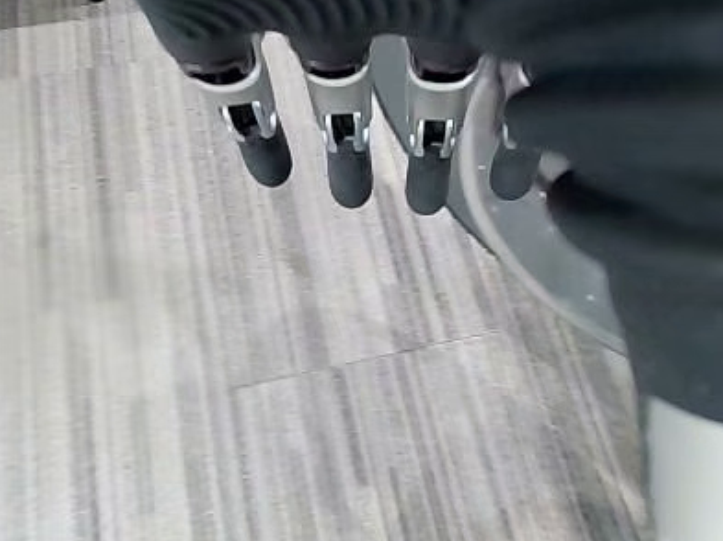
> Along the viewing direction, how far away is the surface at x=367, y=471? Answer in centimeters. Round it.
58
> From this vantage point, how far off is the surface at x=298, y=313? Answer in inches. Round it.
25
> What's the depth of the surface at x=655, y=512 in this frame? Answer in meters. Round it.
0.08
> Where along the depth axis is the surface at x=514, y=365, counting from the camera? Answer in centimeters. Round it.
61
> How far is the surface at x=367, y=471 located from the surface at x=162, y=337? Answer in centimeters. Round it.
26
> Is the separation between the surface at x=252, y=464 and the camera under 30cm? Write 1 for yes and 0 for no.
0
